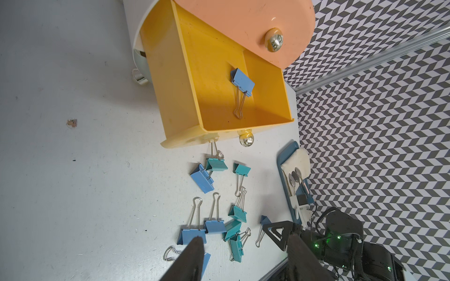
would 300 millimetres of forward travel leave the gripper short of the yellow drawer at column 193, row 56 no
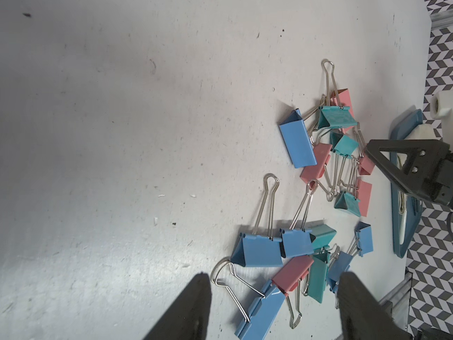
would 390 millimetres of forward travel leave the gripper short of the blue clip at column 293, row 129 no
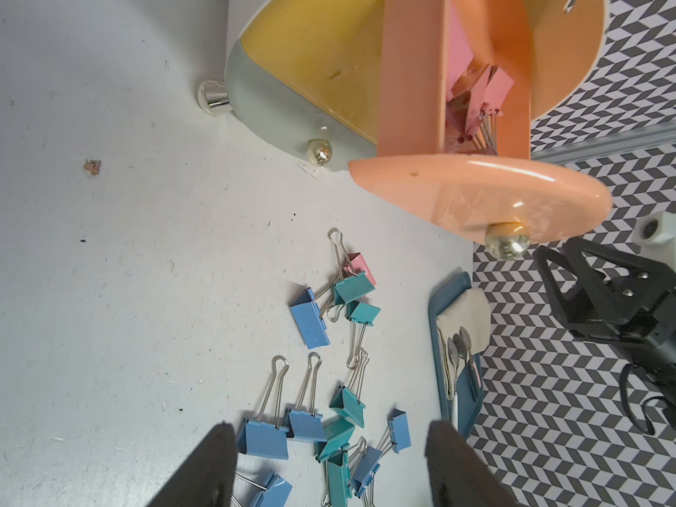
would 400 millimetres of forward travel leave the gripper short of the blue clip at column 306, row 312 no
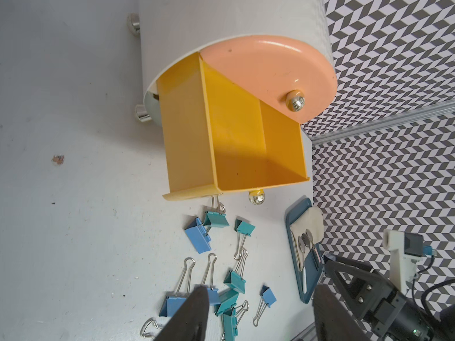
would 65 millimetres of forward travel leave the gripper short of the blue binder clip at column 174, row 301 yes
